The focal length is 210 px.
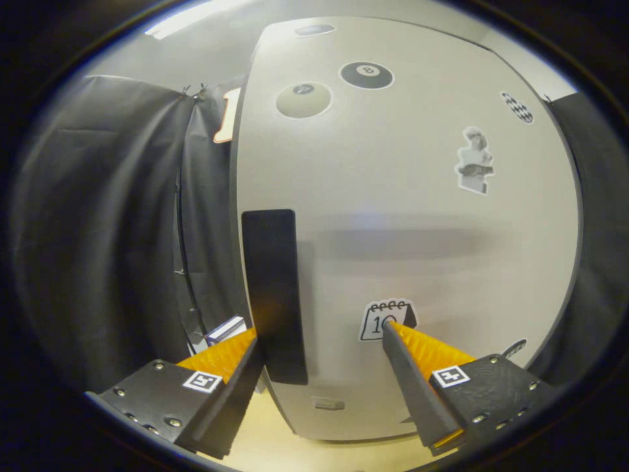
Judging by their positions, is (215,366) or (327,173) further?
(327,173)

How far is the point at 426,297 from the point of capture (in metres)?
0.12

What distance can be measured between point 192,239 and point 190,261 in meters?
0.10

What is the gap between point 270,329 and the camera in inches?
4.26

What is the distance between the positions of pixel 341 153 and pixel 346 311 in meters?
0.12

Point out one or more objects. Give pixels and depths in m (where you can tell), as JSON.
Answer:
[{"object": "white cabinet door", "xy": [415, 216], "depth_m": 0.120}, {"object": "orange-edged card", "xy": [227, 114]}, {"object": "calendar sticker", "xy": [379, 314], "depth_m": 0.127}]

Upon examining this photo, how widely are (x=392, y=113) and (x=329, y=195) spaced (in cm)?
8.2

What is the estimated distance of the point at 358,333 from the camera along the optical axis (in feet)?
0.42

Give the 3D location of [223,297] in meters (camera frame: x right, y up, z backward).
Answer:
(-0.368, -0.274, -0.770)

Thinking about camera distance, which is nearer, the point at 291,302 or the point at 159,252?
the point at 291,302

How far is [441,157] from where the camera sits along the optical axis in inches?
4.54

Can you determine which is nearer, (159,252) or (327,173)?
(327,173)

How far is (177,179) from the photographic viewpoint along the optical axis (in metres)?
0.69

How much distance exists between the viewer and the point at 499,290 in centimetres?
11.4

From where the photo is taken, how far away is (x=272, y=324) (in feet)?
0.35

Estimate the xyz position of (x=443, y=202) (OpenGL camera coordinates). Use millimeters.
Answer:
(81, 26, -117)

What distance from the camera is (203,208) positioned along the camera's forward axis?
72.8 cm

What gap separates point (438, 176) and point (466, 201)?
0.090 feet
